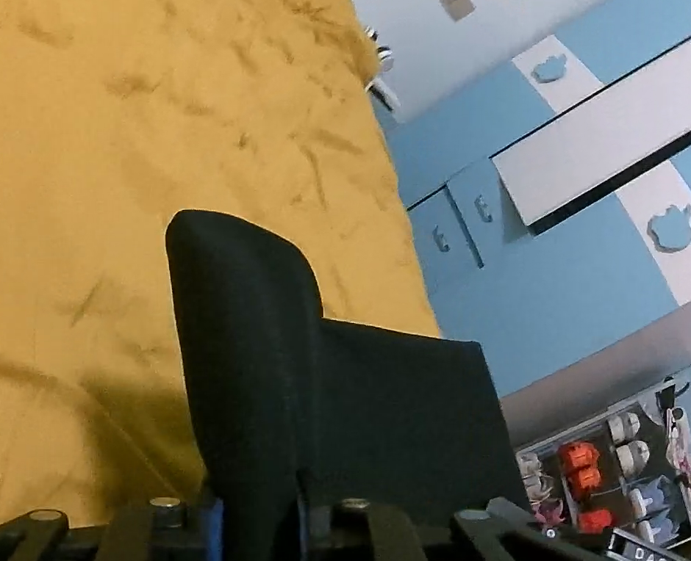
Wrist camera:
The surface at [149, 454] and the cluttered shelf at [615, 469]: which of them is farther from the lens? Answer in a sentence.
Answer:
Comparing the surface at [149, 454] with the cluttered shelf at [615, 469], the object at greater depth is the cluttered shelf at [615, 469].
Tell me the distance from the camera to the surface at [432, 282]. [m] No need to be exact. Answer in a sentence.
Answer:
The picture puts the surface at [432, 282] at a depth of 1.80 m.
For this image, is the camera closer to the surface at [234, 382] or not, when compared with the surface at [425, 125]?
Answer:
Yes
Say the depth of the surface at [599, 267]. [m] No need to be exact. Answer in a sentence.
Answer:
The camera sees the surface at [599, 267] at a depth of 1.44 m.
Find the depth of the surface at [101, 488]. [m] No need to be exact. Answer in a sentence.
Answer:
From where the picture was taken, the surface at [101, 488] is about 0.19 m away.
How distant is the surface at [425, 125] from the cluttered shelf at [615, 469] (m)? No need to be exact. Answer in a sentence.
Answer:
The cluttered shelf at [615, 469] and the surface at [425, 125] sit about 1.42 m from each other.
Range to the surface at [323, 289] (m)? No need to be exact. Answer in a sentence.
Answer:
Relative to the camera, the surface at [323, 289] sits at a depth of 0.46 m.
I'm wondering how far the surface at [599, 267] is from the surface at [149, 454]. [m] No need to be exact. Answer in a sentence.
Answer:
The distance separating the surface at [149, 454] and the surface at [599, 267] is roughly 1.46 m.
